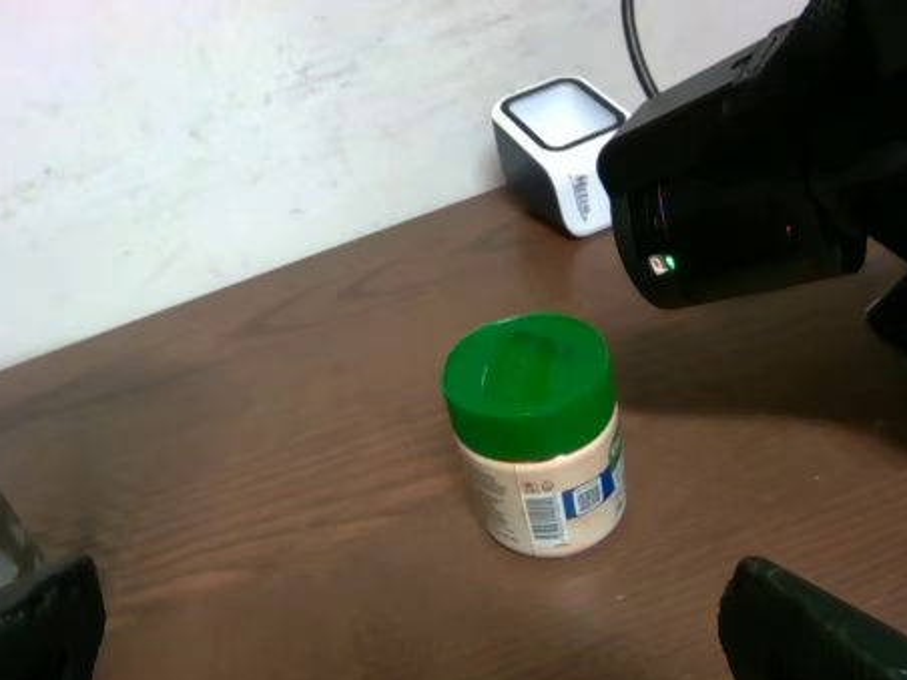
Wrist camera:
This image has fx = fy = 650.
What distance along the pointing axis separates the jaws from the jar near 528,380? Report lengths in m. Round it.
Answer: 0.15 m
sideways offset the jar near 528,380 vs gripper
Report lengths in m. Round it.
Answer: Right: 0.05 m
What advance is still needed to bring the fingertips level with the barcode near 542,504? Report lengths in m. Round it.
Answer: 0.13 m
Does the barcode near 542,504 sit on the left-hand side of the gripper in this picture? (yes/no)
Answer: No
